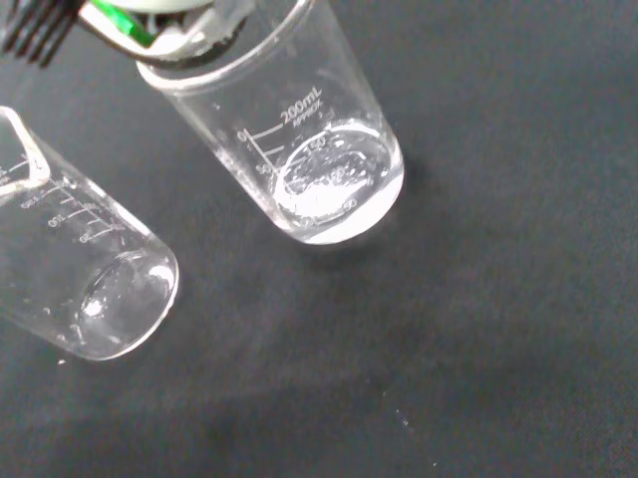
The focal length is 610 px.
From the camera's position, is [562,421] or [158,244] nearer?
[562,421]

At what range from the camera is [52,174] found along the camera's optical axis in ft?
0.712

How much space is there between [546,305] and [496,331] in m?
0.018

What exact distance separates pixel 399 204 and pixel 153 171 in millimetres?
154

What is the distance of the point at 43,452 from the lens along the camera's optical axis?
0.843ft

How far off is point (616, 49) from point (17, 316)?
25.7 centimetres

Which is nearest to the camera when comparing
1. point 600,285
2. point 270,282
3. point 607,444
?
point 607,444

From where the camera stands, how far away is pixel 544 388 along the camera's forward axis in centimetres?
18.6

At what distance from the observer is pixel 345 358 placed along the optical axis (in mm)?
220

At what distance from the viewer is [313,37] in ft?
0.611

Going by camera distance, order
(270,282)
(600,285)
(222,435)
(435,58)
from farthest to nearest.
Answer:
(435,58), (270,282), (222,435), (600,285)

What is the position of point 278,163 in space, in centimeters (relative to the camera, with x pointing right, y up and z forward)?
(-1.5, 2.7, 21.2)

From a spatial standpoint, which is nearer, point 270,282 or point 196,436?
point 196,436

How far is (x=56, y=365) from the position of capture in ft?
0.927

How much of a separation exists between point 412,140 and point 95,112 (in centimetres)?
23.4

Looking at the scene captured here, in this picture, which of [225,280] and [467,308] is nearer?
[467,308]

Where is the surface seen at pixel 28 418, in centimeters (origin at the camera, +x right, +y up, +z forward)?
(-13.0, -7.9, 27.2)

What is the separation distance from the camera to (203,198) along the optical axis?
30.4 cm

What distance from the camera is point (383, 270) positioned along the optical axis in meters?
0.234

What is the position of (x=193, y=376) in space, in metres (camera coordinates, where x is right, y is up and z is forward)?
(-0.051, -0.055, 0.245)

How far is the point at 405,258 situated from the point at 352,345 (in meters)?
0.039

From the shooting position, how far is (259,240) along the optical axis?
0.889 ft

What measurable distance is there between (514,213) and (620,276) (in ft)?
0.141
